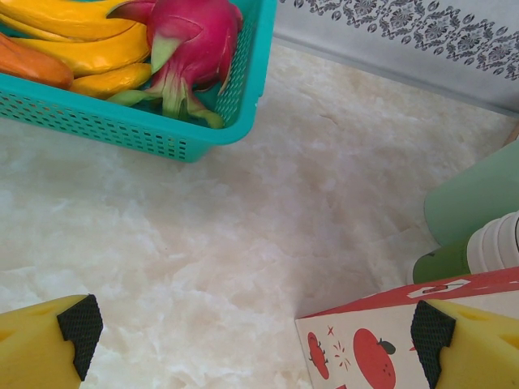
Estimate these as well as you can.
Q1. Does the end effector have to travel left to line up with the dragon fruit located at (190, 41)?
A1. yes

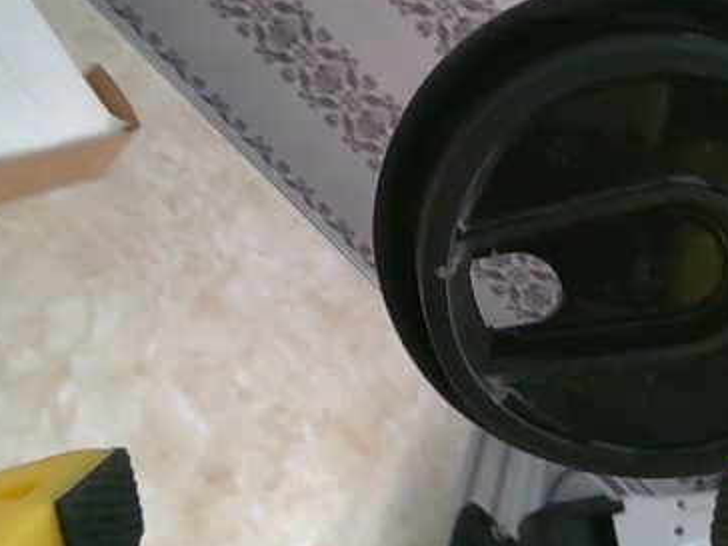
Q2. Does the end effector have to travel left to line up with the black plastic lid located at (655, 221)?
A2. no

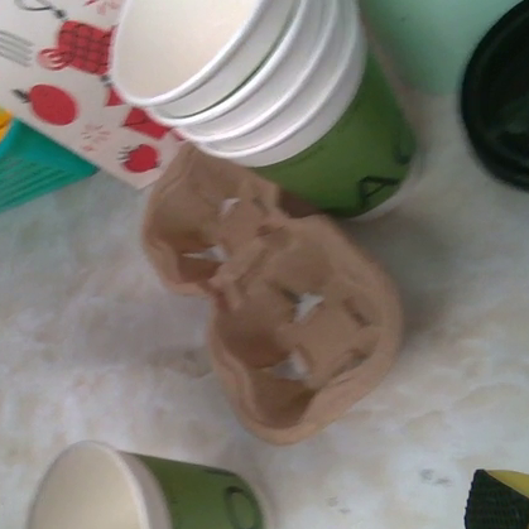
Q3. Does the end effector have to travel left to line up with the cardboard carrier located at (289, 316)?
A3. no

